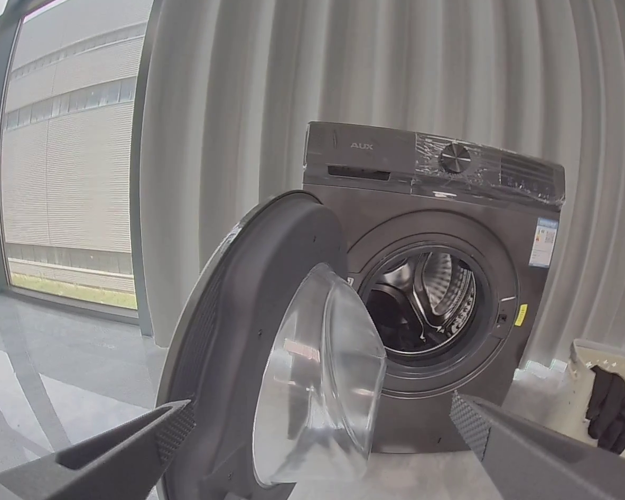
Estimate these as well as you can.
Q: Under 40 centimetres from the camera, the machine located at x=444, y=281? Answer yes or no.
A: no
Q: Is distance camera to pixel x=122, y=99 smaller than 270 centimetres? Answer yes or no.
A: yes
Q: what is distance of pixel x=144, y=105 to the camera
In cm, please.
A: 84.7 centimetres
Q: Pixel x=127, y=301 — depth? In cm, please.
A: 131.2 centimetres
Q: I want to know how far pixel x=178, y=153 is from the camera. In cm, please.
A: 90.2 centimetres
